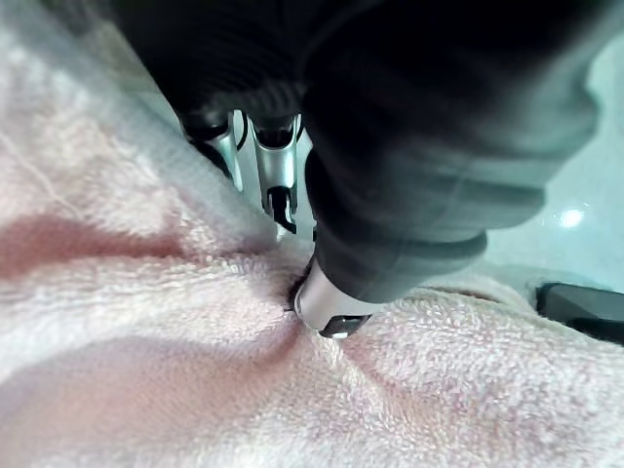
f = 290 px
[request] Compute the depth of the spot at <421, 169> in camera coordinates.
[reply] 5.4cm
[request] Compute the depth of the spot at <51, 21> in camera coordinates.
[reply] 12.6cm
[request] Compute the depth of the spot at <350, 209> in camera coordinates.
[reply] 6.4cm
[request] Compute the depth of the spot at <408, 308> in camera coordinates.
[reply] 9.8cm
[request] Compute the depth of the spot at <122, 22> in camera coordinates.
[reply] 6.4cm
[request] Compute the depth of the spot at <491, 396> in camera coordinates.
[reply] 9.2cm
